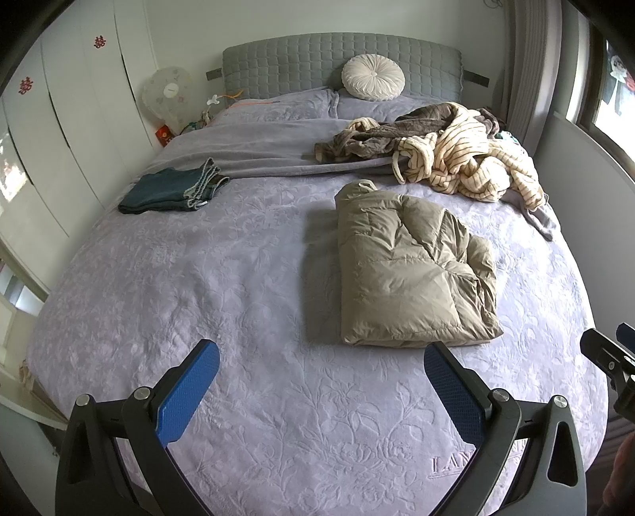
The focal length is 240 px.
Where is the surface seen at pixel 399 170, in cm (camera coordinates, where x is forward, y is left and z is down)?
(68.8, -25.0, -31.2)

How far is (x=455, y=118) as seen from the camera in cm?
58.7

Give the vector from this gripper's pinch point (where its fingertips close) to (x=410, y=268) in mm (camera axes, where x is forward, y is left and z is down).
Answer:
(255, -152, -38)

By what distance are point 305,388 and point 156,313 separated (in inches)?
14.34

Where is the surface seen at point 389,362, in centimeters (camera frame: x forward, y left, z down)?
(39.3, -12.3, 16.0)

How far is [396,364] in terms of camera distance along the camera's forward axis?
1.276 feet

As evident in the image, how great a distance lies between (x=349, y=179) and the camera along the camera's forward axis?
0.73m

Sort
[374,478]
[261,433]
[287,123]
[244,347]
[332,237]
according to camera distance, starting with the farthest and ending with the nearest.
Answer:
[287,123], [332,237], [244,347], [261,433], [374,478]

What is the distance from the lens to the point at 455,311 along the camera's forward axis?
1.104 ft

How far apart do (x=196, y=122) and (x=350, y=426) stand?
1.98m

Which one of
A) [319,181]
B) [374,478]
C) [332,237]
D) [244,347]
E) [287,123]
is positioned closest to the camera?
[374,478]

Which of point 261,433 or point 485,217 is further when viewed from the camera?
point 485,217

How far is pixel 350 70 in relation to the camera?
3.414 ft

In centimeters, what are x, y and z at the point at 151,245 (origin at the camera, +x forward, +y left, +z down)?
(58.5, 48.4, -7.3)

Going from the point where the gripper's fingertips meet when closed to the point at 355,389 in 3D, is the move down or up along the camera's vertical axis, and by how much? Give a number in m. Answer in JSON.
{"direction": "down", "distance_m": 0.161}

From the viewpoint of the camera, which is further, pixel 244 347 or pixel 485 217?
pixel 485 217

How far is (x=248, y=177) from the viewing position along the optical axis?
775mm

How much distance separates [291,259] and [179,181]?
1.796 ft

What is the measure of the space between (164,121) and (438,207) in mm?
1965

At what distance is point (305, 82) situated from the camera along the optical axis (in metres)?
1.22

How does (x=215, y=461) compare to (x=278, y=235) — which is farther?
(x=278, y=235)

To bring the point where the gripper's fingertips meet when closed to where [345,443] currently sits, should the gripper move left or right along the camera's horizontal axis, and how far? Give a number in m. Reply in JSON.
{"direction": "right", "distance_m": 0.042}

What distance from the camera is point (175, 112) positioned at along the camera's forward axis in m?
1.33

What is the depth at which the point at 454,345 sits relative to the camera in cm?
38.5

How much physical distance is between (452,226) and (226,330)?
0.48 meters

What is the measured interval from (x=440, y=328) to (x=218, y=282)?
442mm

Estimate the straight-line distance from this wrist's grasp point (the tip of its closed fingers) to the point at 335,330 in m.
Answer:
0.32
